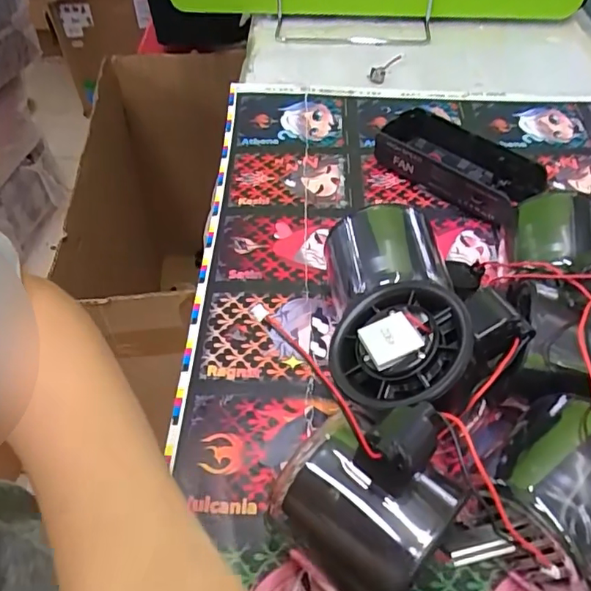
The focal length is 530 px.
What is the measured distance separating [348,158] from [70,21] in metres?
1.65

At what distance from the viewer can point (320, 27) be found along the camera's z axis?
0.52 metres

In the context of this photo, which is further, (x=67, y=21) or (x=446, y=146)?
(x=67, y=21)

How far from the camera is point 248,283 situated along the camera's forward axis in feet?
1.00

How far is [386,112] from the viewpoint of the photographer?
16.04 inches

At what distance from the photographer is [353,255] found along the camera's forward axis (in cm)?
28.5

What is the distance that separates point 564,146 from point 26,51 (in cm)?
132.2

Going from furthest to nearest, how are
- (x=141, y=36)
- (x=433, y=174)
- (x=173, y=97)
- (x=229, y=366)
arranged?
(x=141, y=36) → (x=173, y=97) → (x=433, y=174) → (x=229, y=366)

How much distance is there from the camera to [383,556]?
187 millimetres

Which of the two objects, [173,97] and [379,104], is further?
[173,97]

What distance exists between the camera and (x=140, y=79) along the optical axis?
1.04 meters

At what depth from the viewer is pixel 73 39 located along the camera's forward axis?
169.2cm

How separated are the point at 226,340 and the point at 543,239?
6.97 inches

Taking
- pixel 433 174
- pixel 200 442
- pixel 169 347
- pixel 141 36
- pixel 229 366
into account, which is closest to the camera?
pixel 200 442

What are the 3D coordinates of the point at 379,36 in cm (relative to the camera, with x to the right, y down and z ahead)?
(7.9, -24.3, 49.6)

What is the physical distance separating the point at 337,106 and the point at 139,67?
29.45 inches

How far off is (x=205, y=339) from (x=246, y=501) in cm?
8.8

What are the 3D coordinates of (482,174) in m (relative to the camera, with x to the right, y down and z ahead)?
(0.126, -0.082, 0.356)

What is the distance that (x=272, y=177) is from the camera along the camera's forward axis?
0.37 m

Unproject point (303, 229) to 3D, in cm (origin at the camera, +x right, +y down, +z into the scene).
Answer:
(0.5, -4.1, 33.4)

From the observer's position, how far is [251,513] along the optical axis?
0.22 meters

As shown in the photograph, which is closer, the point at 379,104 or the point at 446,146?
the point at 446,146

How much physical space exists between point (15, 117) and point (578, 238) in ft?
4.30
